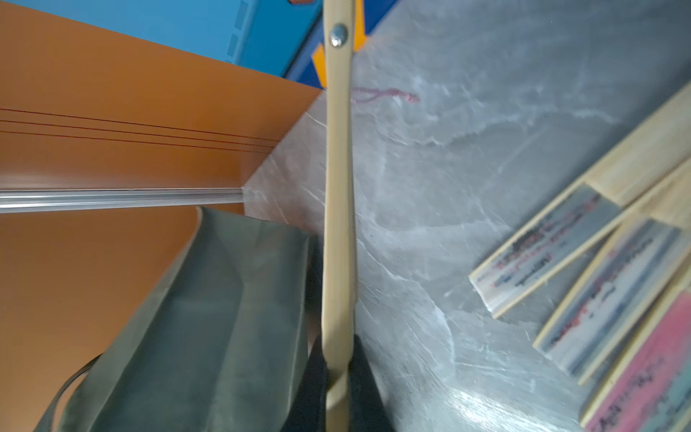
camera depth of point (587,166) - 16 cm
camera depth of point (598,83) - 15 cm
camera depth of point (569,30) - 16 cm
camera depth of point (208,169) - 67 cm
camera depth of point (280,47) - 33 cm
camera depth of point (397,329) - 30 cm
